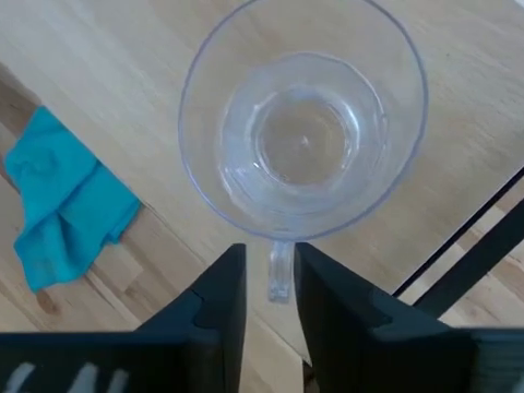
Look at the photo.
How far forward, along the gripper's axis, is the teal cloth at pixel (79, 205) from the tips of the jaws in mm? Answer in a sentence.

Along where the gripper points, the separation between its tips and the teal cloth is 237 millimetres.

gripper has to go right for the teal cloth? Return a boolean.

false

